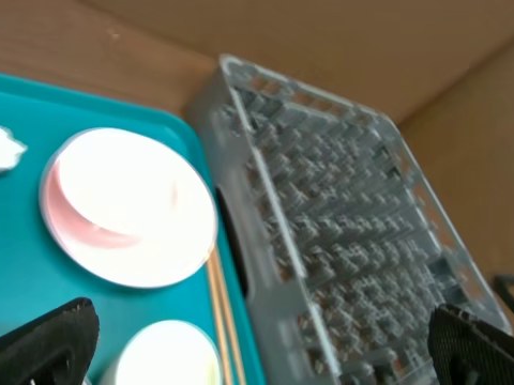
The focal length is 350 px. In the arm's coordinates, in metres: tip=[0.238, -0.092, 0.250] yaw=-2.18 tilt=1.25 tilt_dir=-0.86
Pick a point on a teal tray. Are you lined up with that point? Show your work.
Teal tray: at (29, 277)
Spot straight below the gripper: below the picture
Error right in the picture ~ -0.052 m
Error up in the picture ~ 0.099 m
Picture right, in the arm's axes = (cos(yaw), sin(yaw)) = (cos(-2.18), sin(-2.18)) = (-0.572, -0.820)
Picture up, in the arm's axes = (-sin(yaw), cos(yaw)) = (0.820, -0.572)
Move = error right * picture right + error up * picture up = -0.052 * (-0.572, -0.820) + 0.099 * (0.820, -0.572) = (0.111, -0.014) m
New position = tip + move = (0.238, -0.092) + (0.111, -0.014) = (0.349, -0.106) m
Length of the move = sqrt(0.111**2 + (-0.014)**2) = 0.112 m
Lined up (within 0.02 m)? 0.112 >= 0.02, so no
